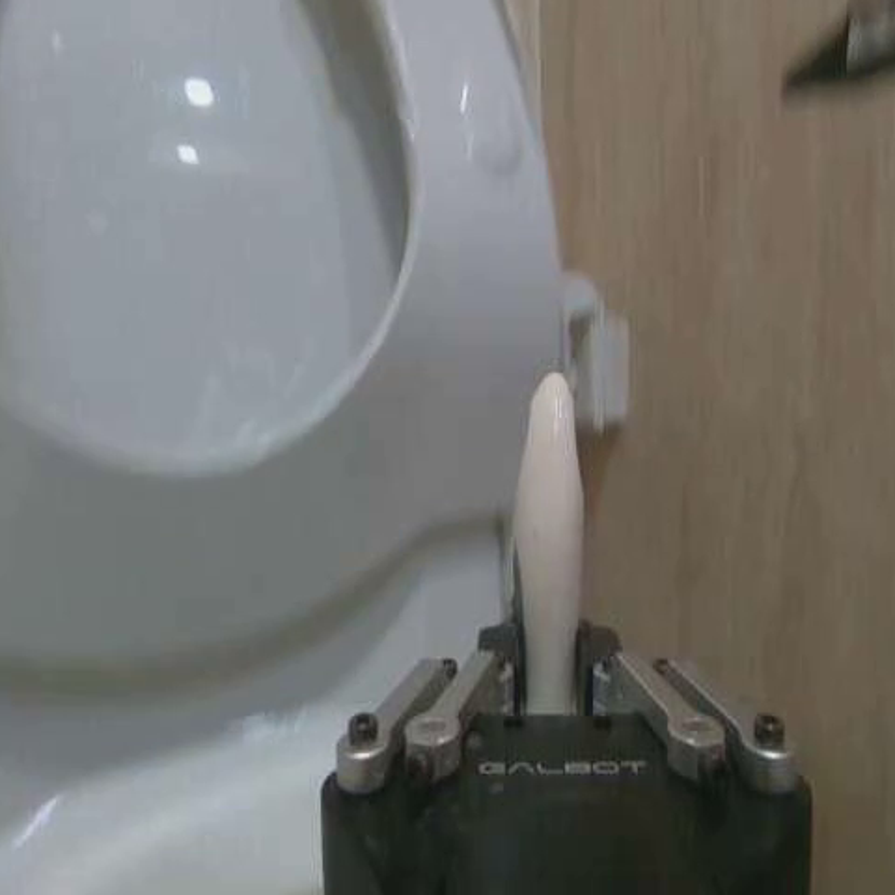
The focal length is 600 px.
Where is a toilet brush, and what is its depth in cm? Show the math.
Location: (547, 532)
Endpoints: (511, 543), (582, 543)
Span in the image = 582 - 511 = 71 px
Actual span ≈ 2.2 cm
Distance from the camera = focal length * actual span / span in the image = 600 * 2.2 / 71 = 18.6 cm
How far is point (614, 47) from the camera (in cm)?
70.8
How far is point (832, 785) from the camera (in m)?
0.535
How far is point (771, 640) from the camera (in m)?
0.582
